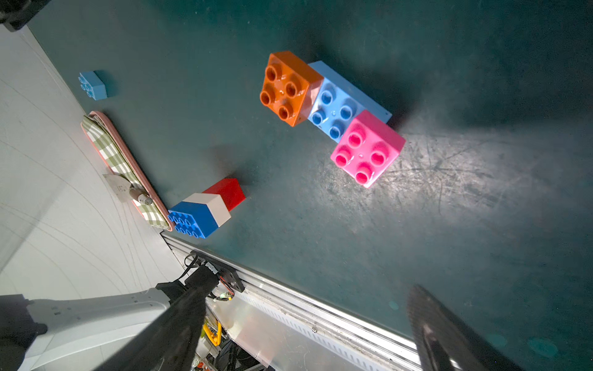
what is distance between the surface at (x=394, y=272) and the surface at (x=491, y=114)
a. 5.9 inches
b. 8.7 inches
a
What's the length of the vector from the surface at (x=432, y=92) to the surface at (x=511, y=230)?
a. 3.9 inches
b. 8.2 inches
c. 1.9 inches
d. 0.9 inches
a
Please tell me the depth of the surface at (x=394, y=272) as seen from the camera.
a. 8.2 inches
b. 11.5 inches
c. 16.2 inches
a
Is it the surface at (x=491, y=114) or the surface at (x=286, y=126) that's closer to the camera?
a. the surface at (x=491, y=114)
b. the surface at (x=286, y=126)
a
